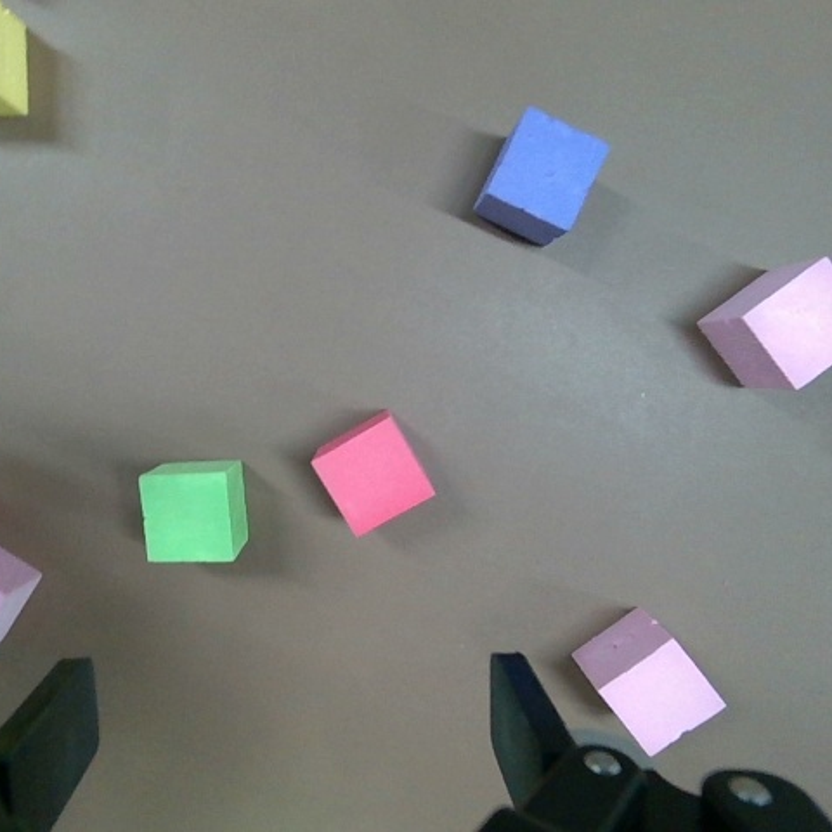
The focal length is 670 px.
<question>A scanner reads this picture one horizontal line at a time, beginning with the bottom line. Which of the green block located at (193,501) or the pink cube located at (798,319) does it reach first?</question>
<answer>The green block</answer>
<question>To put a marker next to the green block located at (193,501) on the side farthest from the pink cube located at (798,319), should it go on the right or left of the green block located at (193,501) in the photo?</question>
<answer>Left</answer>
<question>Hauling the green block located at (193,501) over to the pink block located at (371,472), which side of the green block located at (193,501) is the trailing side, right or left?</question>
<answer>Left</answer>
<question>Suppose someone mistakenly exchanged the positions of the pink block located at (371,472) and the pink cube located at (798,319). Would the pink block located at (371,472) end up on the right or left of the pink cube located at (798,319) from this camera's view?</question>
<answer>Right</answer>
